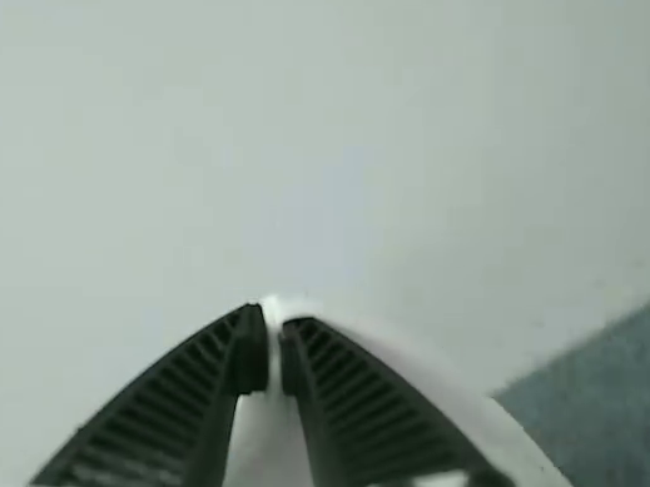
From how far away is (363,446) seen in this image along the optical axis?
0.293 ft

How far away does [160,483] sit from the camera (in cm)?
8.1

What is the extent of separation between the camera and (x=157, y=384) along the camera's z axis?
101 millimetres

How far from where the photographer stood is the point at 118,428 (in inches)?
3.56

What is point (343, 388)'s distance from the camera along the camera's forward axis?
0.339 feet

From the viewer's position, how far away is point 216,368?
0.357ft

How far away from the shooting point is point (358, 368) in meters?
0.11

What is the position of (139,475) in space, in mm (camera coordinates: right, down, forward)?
(-27, 33, 82)

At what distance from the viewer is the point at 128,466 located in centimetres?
8.3

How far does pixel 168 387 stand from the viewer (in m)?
0.10
